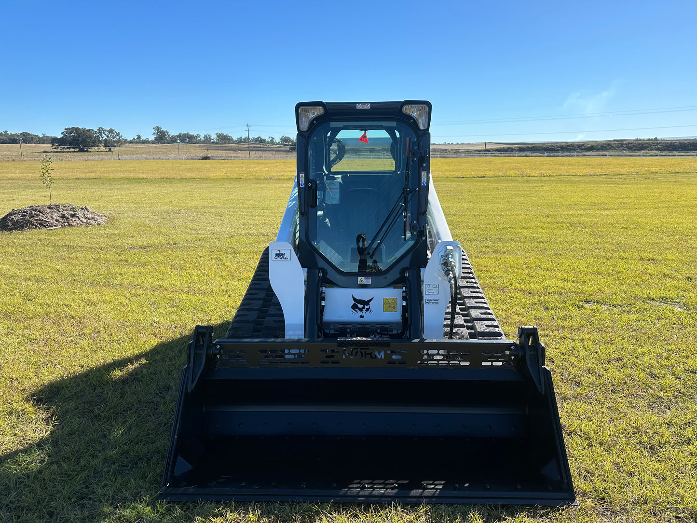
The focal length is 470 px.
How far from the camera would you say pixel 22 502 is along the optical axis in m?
3.25

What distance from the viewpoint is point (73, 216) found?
13.9 meters

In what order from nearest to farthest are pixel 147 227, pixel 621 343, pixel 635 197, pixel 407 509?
pixel 407 509
pixel 621 343
pixel 147 227
pixel 635 197

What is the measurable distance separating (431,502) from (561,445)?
960mm

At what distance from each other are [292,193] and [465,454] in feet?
12.3

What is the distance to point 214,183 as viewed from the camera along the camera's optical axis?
30531 mm

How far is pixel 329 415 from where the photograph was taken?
3.68 m

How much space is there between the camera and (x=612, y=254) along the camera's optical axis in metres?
9.89

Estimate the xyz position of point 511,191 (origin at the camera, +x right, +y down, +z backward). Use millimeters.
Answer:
(8137, -3503, -23547)

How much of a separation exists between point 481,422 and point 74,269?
838 centimetres

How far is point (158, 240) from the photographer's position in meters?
11.9

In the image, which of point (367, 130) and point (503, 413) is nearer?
point (503, 413)

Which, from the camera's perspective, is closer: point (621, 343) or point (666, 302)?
point (621, 343)

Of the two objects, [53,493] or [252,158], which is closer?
[53,493]

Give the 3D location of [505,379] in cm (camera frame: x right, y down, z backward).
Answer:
(117, 88, -351)

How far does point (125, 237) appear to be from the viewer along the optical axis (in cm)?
1225

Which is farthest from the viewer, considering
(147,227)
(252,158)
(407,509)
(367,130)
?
(252,158)

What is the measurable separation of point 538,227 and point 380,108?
10.2 meters

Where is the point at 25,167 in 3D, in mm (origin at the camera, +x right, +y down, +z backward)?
(-31655, -9203, -46281)

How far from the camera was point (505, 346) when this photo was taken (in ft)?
11.5

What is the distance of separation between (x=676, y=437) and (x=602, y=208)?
48.5ft

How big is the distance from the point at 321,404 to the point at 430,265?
1.53 metres

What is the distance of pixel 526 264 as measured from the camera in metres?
9.28
